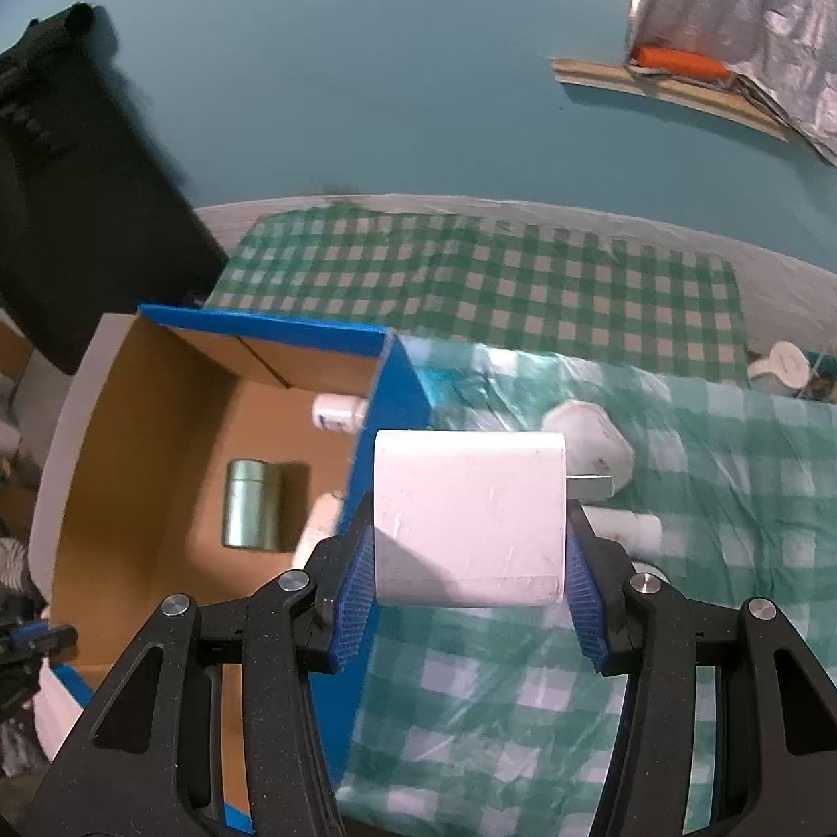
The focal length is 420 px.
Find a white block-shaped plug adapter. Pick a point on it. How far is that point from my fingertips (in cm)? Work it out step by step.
Where the fingertips would meet: pixel (473, 514), depth ≈ 12.9 cm
White block-shaped plug adapter: pixel (470, 509), depth ≈ 10.7 cm
Forward = object depth - fingertip depth = 10.7 - 12.9 = -2.2 cm
Right of the fingertips ≈ -0.1 cm
Down from the fingertips ≈ -0.8 cm
Distance = sqrt(forward^2 + right^2 + down^2) = sqrt((-2.2)^2 + (-0.1)^2 + (-0.8)^2) = 2.3 cm
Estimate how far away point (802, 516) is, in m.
0.236
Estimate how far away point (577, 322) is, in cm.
71.6
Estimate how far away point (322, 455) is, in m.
0.296
